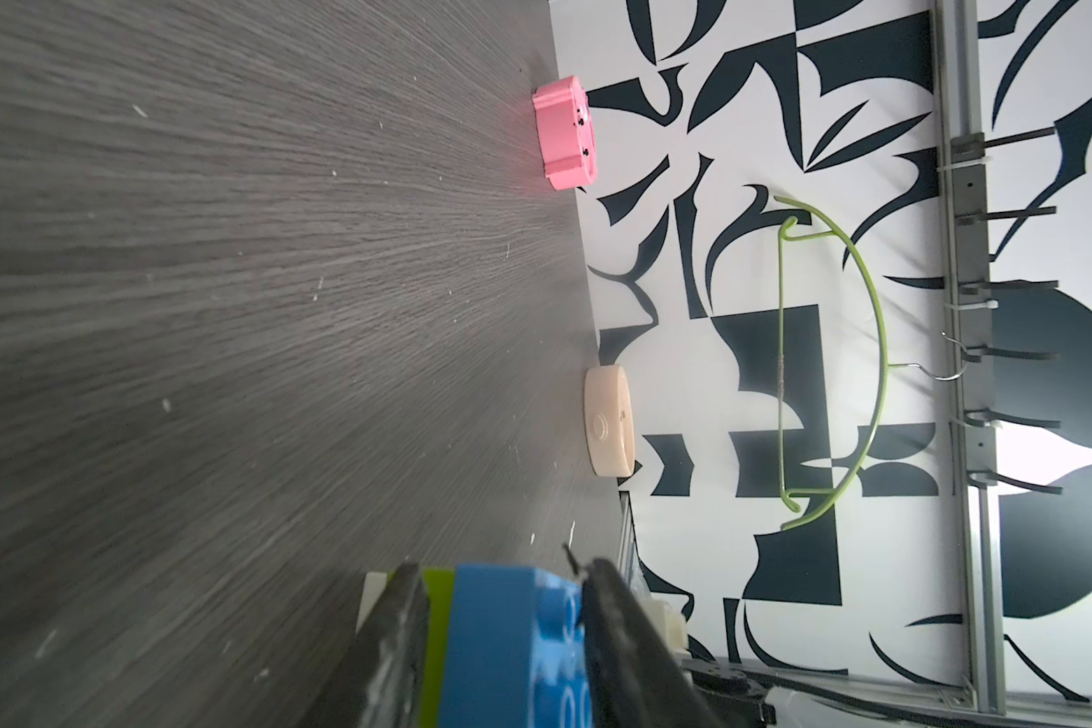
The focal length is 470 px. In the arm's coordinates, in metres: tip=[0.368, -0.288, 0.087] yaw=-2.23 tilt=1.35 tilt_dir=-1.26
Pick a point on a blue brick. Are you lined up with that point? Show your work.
Blue brick: at (514, 711)
Spot straight below the gripper: (497, 589)
Offset right in the image ≈ -0.007 m (measured parallel to the ground, though from here the point appears right of the landing spot)
Offset up in the image ≈ -0.018 m
Image right, in the arm's axes = (cos(yaw), sin(yaw)) = (cos(-2.23), sin(-2.23)) = (-0.612, -0.790)
Image up, in the arm's axes = (-sin(yaw), cos(yaw)) = (0.790, -0.612)
Move = offset right * image right + offset up * image up = -0.007 * (-0.612, -0.790) + (-0.018) * (0.790, -0.612) = (-0.010, 0.017) m
Target = tip + move = (0.368, -0.288) + (-0.010, 0.017) = (0.358, -0.271) m
Distance to move = sqrt((-0.010)^2 + 0.017^2) = 0.01972 m
Lined up (within 0.02 m)? 0.01972 < 0.02, so yes
